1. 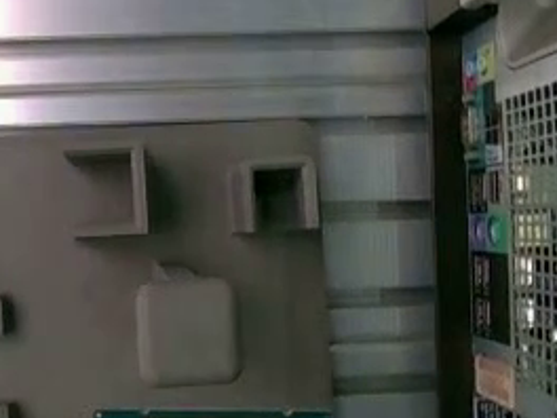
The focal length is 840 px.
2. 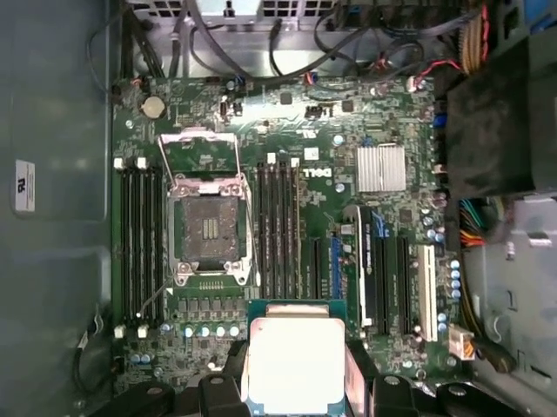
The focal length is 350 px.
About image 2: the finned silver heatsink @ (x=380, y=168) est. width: 0.045 m
